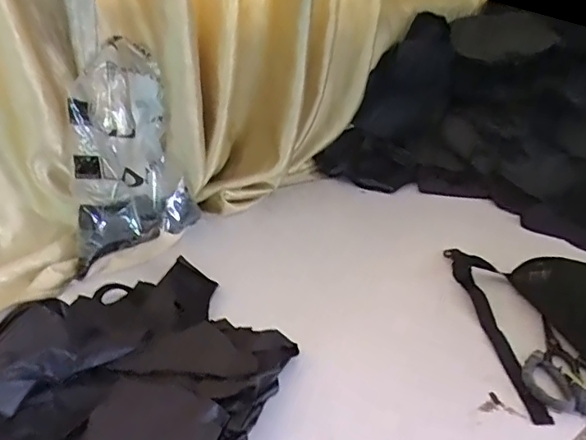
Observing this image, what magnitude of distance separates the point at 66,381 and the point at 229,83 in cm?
58.3

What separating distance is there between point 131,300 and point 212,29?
1.594 feet

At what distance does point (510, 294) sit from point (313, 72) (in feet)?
1.91

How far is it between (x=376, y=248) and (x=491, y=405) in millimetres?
658

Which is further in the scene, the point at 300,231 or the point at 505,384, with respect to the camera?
the point at 300,231

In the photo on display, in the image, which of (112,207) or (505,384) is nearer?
(505,384)

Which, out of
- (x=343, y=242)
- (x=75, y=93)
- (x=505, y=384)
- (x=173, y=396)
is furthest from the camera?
(x=343, y=242)

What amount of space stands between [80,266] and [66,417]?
368mm

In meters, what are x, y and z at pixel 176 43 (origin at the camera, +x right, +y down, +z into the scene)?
(-0.194, -0.294, 0.880)

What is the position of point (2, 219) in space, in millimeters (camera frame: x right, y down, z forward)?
(-501, -1, 911)

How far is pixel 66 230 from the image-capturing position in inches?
37.24

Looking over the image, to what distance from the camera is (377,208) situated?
123.2cm

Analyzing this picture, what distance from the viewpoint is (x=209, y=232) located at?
1084 millimetres

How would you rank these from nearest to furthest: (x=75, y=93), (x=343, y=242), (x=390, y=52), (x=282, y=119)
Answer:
(x=75, y=93)
(x=282, y=119)
(x=390, y=52)
(x=343, y=242)

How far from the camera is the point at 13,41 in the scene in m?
0.75

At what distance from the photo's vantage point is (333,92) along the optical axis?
1141 millimetres

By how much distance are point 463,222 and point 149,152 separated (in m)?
0.68

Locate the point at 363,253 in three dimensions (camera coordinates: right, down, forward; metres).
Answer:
(0.173, 0.082, 1.305)

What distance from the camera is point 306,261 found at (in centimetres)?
135.1

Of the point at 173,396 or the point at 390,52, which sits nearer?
the point at 173,396

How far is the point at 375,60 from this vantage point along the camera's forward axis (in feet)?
3.81

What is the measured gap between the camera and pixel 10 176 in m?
0.88

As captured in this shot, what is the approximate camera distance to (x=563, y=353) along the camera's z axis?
2.329 ft
